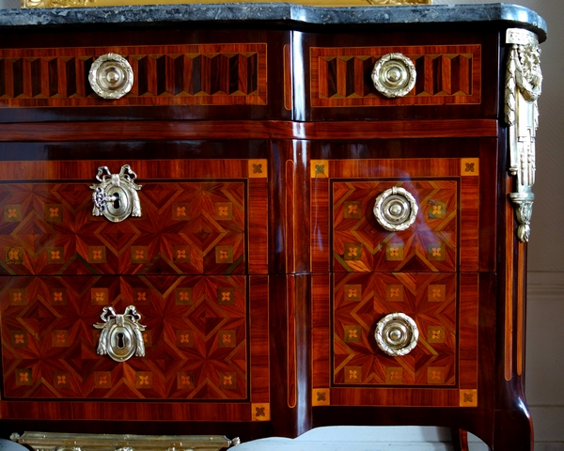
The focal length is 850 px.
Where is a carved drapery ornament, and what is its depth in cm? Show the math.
Location: (522, 120)
Opposite edges: (522, 30), (522, 241)
Span in the image = 241 - 30 = 211 px
Actual span ~ 33.7 cm
Distance from the camera = focal length * actual span / span in the image = 850 * 33.7 / 211 = 135.8 cm
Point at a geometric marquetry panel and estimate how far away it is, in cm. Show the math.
Location: (427, 90)
Opposite edges: (312, 77), (479, 73)
Span in the image = sqrt((479 - 312)**2 + (77 - 73)**2) = 167 px
Actual span ~ 26.7 cm
Distance from the camera = focal length * actual span / span in the image = 850 * 26.7 / 167 = 135.9 cm
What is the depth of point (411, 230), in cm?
137.8
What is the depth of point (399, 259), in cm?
138.2
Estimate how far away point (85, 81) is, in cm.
136.1
